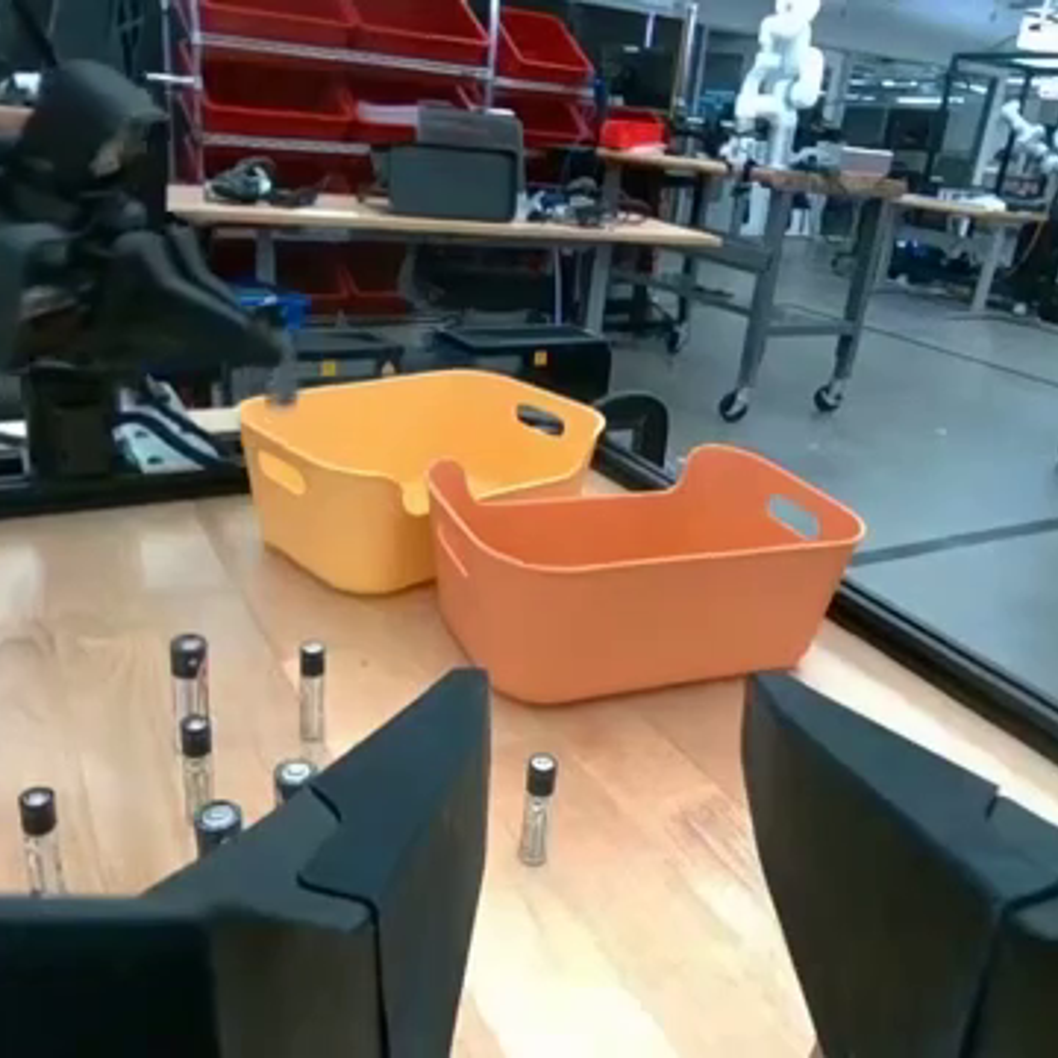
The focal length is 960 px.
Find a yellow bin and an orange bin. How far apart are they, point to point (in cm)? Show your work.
Yellow bin: pixel (342, 424), depth ≈ 61.0 cm
Orange bin: pixel (624, 592), depth ≈ 42.2 cm
Difference across the image ≈ 18.7 cm
Depth difference = 61.0 − 42.2 = 18.8 cm
Distance = √(difference across the image² + depth difference²) = √(18.7² + 18.8²) = 26.5 cm
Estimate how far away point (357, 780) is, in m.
0.08
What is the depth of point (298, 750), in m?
0.40
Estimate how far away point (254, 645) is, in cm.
46.6
